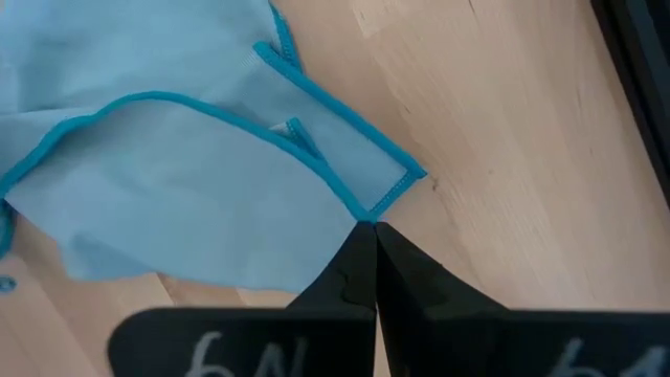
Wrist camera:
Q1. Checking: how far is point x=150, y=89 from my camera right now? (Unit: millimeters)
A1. Approximately 198 mm.

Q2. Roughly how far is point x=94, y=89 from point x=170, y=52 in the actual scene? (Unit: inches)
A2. Just about 2.1 in.

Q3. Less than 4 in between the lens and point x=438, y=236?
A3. no

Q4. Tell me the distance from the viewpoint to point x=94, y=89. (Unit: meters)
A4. Close to 0.201 m.

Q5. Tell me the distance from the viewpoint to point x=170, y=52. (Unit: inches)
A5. About 7.6 in from the camera.

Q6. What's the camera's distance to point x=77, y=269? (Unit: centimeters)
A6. Maybe 21.8 cm.

